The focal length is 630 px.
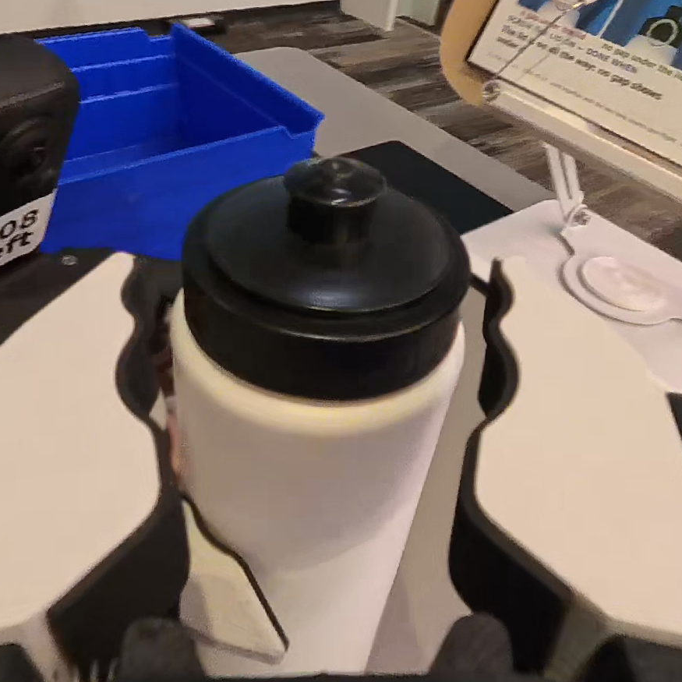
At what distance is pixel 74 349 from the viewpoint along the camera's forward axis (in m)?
0.098

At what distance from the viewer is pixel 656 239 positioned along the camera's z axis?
197.9cm

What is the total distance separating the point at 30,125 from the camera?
0.555ft

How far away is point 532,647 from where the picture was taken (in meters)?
0.073

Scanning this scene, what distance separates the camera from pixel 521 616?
0.072 meters

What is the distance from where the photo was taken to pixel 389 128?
25.71 inches

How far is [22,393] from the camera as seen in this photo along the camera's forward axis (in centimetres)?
9.0

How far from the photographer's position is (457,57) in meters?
0.424
